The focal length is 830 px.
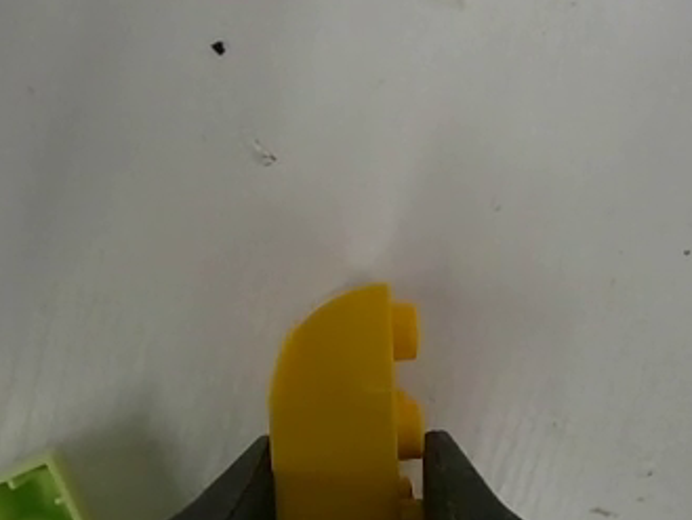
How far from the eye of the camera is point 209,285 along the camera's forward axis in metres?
0.15

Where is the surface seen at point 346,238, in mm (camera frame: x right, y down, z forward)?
(0, -4, 157)

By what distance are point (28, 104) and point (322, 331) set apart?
0.07m

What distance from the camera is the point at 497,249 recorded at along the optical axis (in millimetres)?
159

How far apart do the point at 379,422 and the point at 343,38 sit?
0.240ft

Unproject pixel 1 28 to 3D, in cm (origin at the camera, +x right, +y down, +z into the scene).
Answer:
(-6.1, -4.1, 15.6)

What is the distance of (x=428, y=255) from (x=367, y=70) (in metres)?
0.04

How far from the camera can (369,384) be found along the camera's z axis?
0.13 m

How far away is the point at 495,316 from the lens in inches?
6.22

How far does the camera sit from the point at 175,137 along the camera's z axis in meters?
0.16

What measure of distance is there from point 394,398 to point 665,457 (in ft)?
0.21

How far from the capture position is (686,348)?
16.0 cm

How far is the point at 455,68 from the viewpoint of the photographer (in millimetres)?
160

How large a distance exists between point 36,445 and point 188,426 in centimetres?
2.8

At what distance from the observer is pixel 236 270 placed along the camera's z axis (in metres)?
0.16

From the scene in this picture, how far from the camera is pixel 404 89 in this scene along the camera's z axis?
0.16m

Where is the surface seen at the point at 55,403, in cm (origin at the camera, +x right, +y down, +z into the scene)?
(-5.3, 2.6, 15.3)

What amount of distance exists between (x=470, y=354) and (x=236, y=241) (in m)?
0.05
